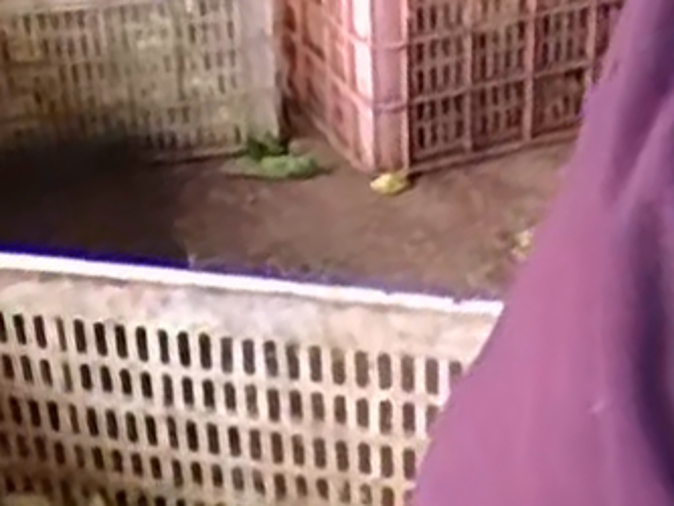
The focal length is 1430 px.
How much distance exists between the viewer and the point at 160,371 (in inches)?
40.68

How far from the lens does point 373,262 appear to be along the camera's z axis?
1.55 meters

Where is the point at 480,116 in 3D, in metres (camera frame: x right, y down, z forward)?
(0.162, -0.156, 1.647)

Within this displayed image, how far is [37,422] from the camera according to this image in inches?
42.84

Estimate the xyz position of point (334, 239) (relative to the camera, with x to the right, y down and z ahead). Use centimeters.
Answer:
(-0.3, -1.4, 157.0)

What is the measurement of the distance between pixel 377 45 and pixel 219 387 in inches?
24.55

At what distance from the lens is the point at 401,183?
1638mm

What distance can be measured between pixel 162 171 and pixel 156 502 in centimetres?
63.3

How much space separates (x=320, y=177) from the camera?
5.444 feet

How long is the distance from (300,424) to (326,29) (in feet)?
2.34

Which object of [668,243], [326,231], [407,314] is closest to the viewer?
[668,243]

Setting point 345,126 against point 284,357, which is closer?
point 284,357

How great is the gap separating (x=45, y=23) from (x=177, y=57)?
0.16m

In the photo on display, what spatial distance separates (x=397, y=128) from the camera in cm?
160.7

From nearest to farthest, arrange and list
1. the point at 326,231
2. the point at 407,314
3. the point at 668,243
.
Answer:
the point at 668,243 → the point at 407,314 → the point at 326,231

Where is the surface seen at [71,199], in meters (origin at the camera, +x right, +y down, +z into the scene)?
(-0.308, -0.062, 1.641)

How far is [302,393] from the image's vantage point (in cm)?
102.0

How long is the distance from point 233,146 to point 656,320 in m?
1.43

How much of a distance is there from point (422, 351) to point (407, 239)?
61.7 centimetres

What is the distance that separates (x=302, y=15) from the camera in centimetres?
168.2

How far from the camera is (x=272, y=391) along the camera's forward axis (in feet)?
3.36

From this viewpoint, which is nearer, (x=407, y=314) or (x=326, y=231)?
(x=407, y=314)

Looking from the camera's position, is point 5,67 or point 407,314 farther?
point 5,67
